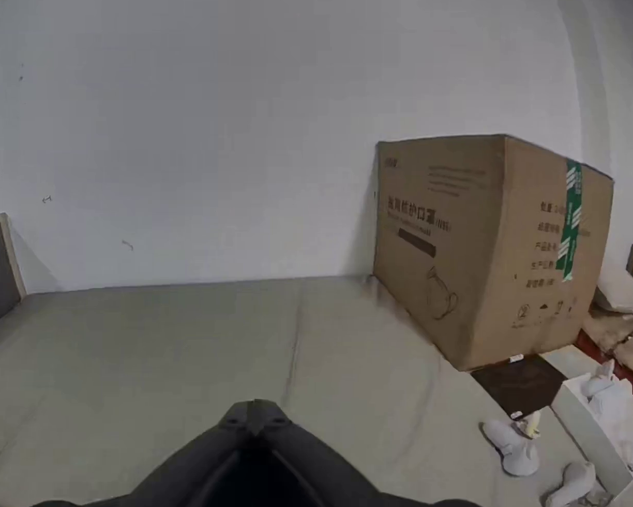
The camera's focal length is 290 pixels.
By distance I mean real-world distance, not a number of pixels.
### Kindly provide the distance between point 288,340 and point 141,390. Tell me briefly.
Best guess: 356 mm.

### Kindly provide the distance between point 359,370 and point 221,254. Tell me briefly.
Best guess: 656 mm.

### Kindly provide the distance between point 420,101 and point 15,251. Tell me briefly.
Best guess: 1758 mm.

### Range to point 420,101? Tell me briefly.
Maybe 1004 mm.

### I'd like to know which is nearer the camera: point 221,254 or point 141,390. Tell me briefly.
Pretty sure it's point 141,390.

### Find the depth of point 288,340. Tell me briefly.
Somewhere near 682 mm.

### Say the depth of point 359,370. Tell me briefly.
585 mm or so.

### How far does the camera sit from point 15,251? Tell me briefly.
784 mm.

